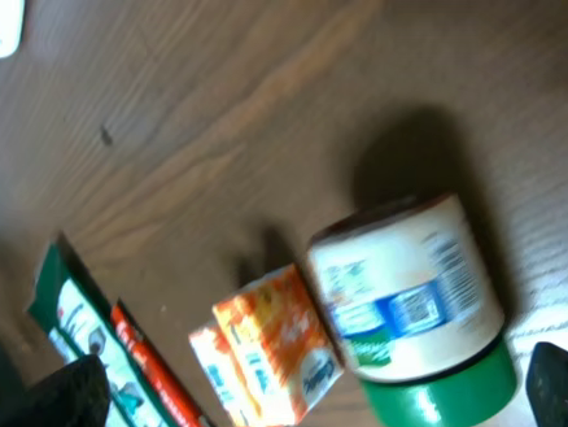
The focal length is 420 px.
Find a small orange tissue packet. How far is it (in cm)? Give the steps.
Pixel: (267, 317)
Edge pixels: (252, 285), (309, 408)
Apparent span = √((309 - 252)² + (408 - 285)²) = 136 px
True span ≈ 7.2 cm
Distance from the camera = focal length × true span / apparent span = 420 × 7.2 / 136 = 22.2 cm
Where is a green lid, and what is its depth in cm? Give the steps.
Pixel: (432, 408)
Edge pixels: (378, 416), (514, 372)
Apparent span = √((514 - 378)² + (416 - 372)²) = 143 px
True span ≈ 5.8 cm
Distance from the camera = focal length × true span / apparent span = 420 × 5.8 / 143 = 17.0 cm
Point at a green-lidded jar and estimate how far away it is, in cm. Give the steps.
Pixel: (406, 293)
Edge pixels: (341, 348), (491, 289)
Apparent span = √((491 - 341)² + (348 - 289)²) = 161 px
True span ≈ 6.4 cm
Distance from the camera = focal length × true span / apparent span = 420 × 6.4 / 161 = 16.7 cm
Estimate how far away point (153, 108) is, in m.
0.28
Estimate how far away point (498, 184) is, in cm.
18.1
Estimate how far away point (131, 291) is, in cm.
35.9
